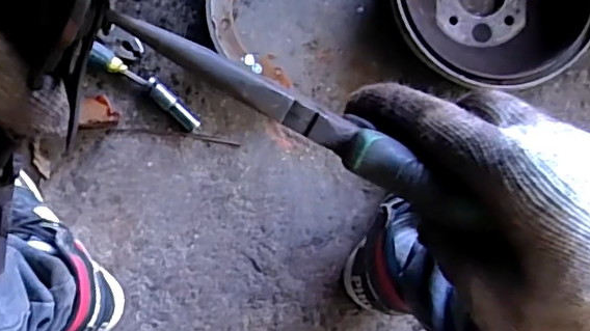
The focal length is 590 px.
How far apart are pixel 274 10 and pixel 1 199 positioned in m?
0.49

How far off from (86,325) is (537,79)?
566 millimetres

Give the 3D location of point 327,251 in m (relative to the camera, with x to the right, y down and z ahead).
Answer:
(0.039, 0.104, 0.724)

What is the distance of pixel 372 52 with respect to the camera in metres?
0.74

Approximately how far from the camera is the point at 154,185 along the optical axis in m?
0.71

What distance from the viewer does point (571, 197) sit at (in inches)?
6.91

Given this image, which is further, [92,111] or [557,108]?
[557,108]

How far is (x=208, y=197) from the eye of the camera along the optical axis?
71.6 centimetres

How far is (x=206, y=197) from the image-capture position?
28.21 inches

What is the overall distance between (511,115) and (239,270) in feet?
1.78

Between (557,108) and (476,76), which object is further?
(557,108)

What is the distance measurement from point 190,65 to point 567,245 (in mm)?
128

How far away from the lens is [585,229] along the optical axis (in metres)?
0.17

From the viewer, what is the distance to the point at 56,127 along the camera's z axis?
0.22 m

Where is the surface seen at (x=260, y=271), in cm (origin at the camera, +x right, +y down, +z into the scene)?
(-4.3, 12.8, 72.3)

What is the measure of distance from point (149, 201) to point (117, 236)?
54mm

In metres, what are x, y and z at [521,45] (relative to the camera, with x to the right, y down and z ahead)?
(0.278, -0.148, 0.727)

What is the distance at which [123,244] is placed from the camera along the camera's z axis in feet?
2.32

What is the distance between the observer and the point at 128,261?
0.71 metres

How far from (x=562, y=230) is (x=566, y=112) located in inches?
25.22
